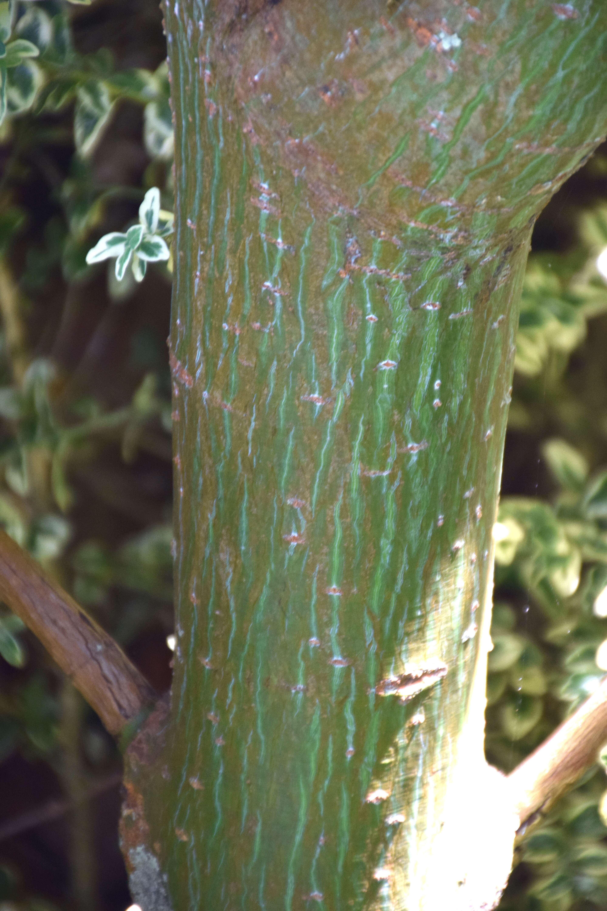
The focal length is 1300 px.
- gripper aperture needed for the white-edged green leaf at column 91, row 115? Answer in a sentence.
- To fit around the white-edged green leaf at column 91, row 115, the fingers should spread 0.012 m.
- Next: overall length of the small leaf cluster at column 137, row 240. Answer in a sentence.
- The length of the small leaf cluster at column 137, row 240 is about 0.027 m.
